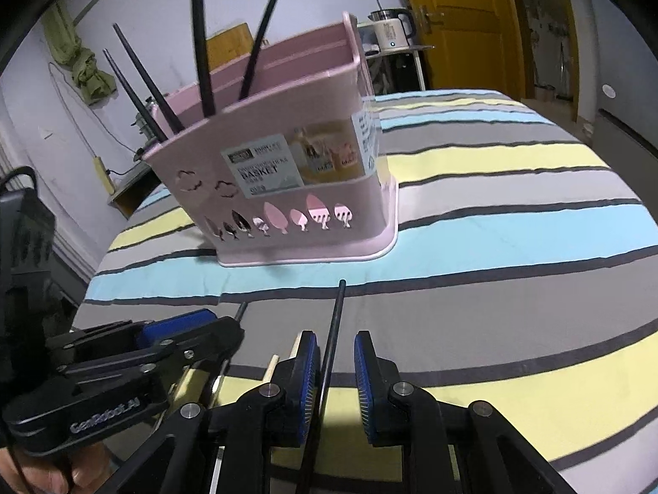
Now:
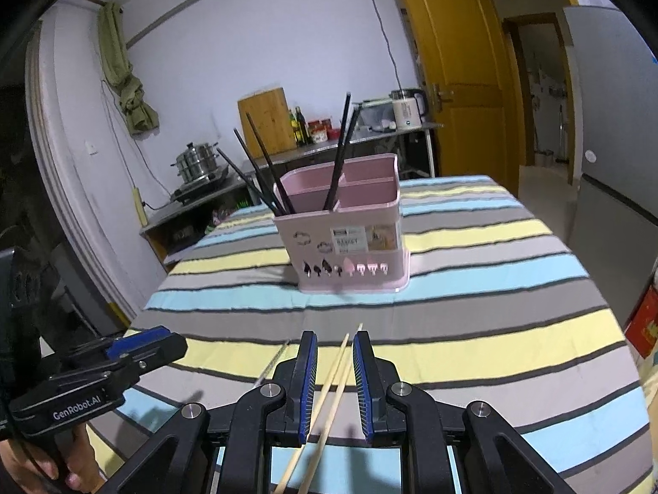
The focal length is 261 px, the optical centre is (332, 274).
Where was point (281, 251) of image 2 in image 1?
hidden
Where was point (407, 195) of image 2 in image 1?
[392, 107]
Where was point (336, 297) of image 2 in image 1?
[267, 276]
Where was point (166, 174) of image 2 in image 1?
[130, 135]
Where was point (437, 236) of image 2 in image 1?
[443, 157]
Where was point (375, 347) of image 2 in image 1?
[324, 390]
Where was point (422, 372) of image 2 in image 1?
hidden
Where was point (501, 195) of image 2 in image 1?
[523, 110]
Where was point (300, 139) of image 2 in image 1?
hidden
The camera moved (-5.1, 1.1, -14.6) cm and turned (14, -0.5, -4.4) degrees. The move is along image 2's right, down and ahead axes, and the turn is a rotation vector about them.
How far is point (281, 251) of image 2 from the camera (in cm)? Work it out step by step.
Match in image 1: hidden, so can't triangulate
Depth by eye ≈ 44.8 cm
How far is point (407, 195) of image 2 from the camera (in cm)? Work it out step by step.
Match in image 1: (392, 107)
Lens distortion: too large to triangulate
Depth by eye ≈ 53.0 cm
